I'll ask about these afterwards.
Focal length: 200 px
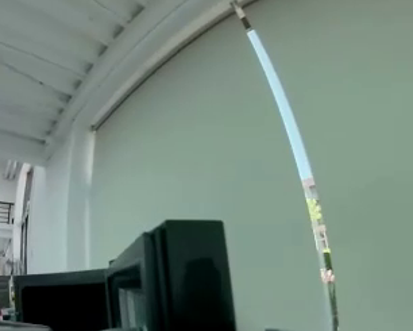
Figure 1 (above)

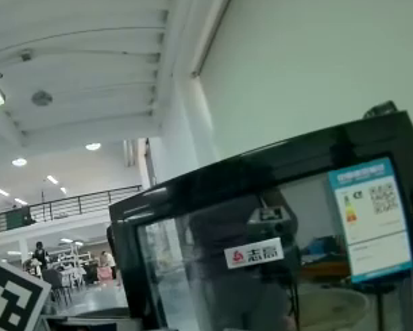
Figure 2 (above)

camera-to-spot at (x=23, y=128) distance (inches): 87.3
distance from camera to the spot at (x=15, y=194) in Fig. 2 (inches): 181.4
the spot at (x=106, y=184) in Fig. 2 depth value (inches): 236.9
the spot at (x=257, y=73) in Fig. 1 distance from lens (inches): 41.1
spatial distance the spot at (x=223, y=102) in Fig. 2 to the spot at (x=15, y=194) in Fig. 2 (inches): 253.4
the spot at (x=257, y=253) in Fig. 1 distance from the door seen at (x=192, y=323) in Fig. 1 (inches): 29.6
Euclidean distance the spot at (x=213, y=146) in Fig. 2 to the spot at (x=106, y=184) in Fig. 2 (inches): 208.2
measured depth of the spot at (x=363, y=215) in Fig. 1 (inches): 22.6
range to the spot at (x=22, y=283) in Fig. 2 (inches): 4.8
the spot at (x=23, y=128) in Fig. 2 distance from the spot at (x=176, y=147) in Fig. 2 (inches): 81.6
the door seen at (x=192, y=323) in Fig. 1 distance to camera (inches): 3.2
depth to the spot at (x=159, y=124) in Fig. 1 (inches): 54.5
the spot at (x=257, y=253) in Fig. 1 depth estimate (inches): 29.5
